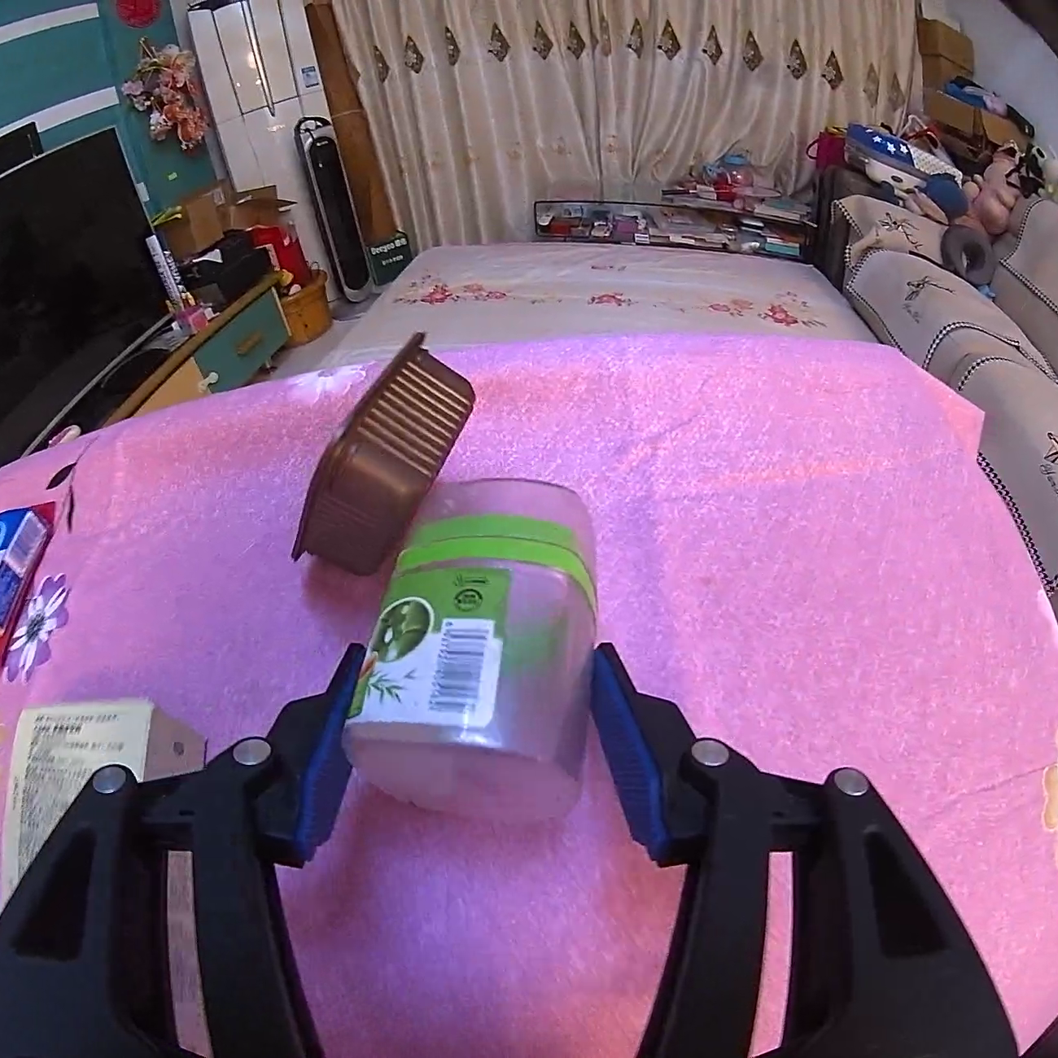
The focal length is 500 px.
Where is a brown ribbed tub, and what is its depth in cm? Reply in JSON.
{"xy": [385, 464], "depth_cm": 13.3}
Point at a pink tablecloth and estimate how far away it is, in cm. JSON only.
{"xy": [767, 529], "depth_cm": 15.8}
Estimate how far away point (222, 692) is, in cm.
15.0
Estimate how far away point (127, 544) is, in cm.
20.6
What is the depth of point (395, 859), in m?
0.111
